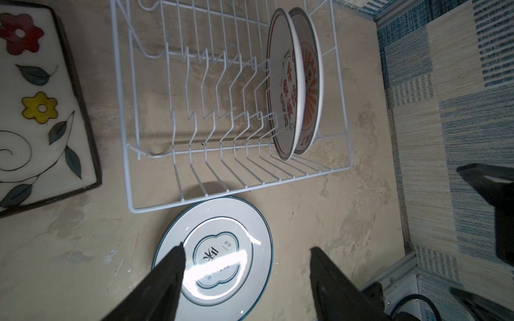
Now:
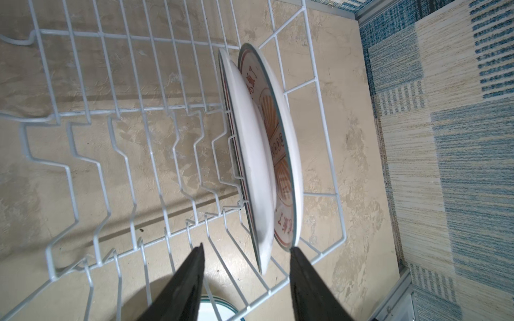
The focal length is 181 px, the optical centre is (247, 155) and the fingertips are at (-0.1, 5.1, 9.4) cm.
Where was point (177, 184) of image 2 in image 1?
[228, 119]
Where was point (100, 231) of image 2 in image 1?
[178, 137]
